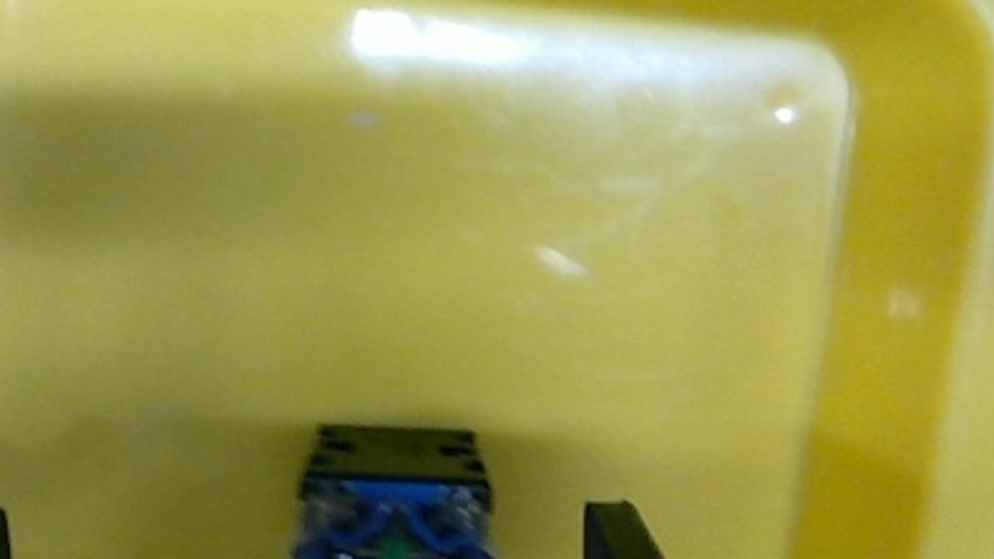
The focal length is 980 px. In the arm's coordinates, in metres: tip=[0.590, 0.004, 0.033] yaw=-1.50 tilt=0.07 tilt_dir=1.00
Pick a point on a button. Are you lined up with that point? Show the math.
Button: at (398, 557)
Spot straight below the gripper: (304, 505)
Gap right in the image ≈ 0.016 m
Gap up in the image ≈ -0.008 m
Image right, in the arm's axes = (cos(yaw), sin(yaw)) = (cos(-1.50), sin(-1.50)) = (0.071, -0.997)
Image up, in the arm's axes = (-sin(yaw), cos(yaw)) = (0.997, 0.071)
Move = gap right × image right + gap up × image up = 0.016 × (0.071, -0.997) + (-0.008) × (0.997, 0.071) = (-0.007, -0.017) m
Goal = tip + move = (0.590, 0.004) + (-0.007, -0.017) = (0.583, -0.013) m
Distance to move = √((-0.007)² + (-0.017)²) = 0.018 m
Lined up (within 0.02 m)? 0.018 < 0.02, so yes
